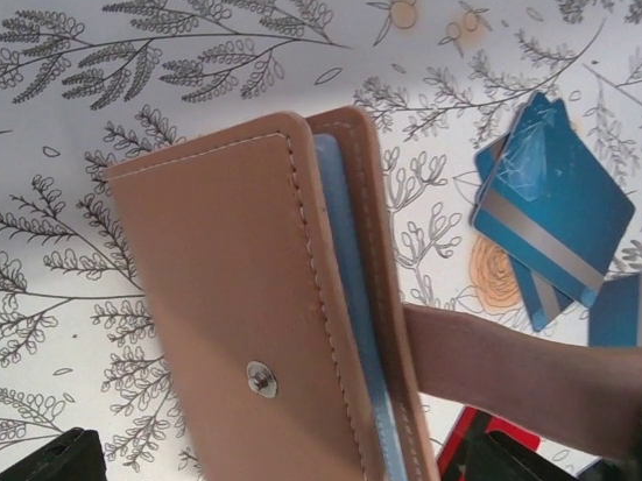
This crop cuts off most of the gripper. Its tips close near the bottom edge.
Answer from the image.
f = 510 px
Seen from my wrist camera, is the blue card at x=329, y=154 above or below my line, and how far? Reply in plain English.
In the eye-in-hand camera, the up/down gap between the gripper's aim and the blue card at x=329, y=154 is 5.3 centimetres up.

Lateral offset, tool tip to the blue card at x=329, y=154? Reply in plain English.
I need to move sideways to line up with the blue card at x=329, y=154, and the move is 0.7 centimetres right.

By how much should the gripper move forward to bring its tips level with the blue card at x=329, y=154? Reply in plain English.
Along the gripper's pointing direction, the blue card at x=329, y=154 lies ahead of the fingertips by 1.8 centimetres.

